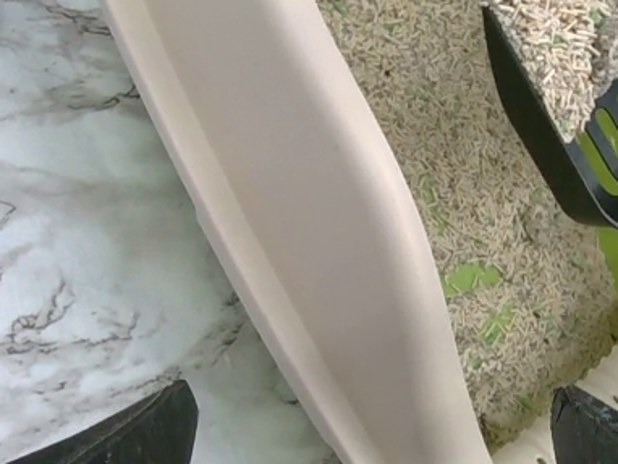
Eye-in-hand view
gripper has to go left to reach the litter box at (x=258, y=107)? Answer in JSON. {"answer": true}
Suppose you drive the end effector forward by 40 millimeters. Would you still come up short of the litter box? Answer in JSON. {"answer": true}
